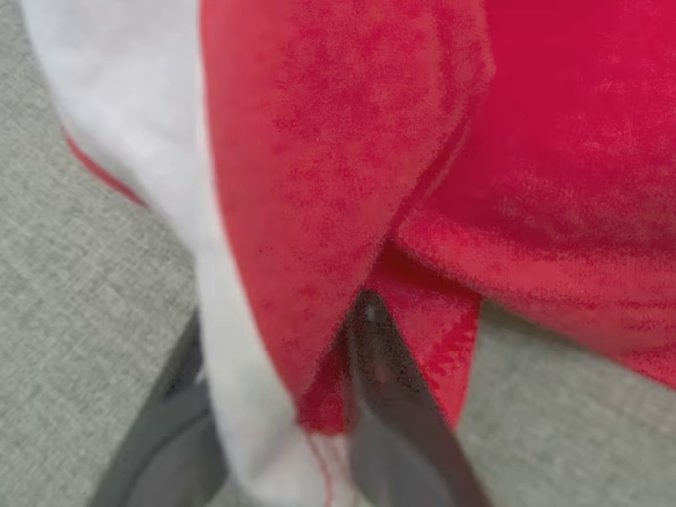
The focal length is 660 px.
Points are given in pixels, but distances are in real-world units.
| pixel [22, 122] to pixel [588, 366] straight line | 14.5cm. |
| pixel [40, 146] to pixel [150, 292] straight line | 5.7cm. |
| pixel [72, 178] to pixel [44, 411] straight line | 5.8cm. |
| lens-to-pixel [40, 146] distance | 16.0cm. |
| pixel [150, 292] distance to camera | 13.3cm. |
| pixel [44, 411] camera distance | 12.1cm. |
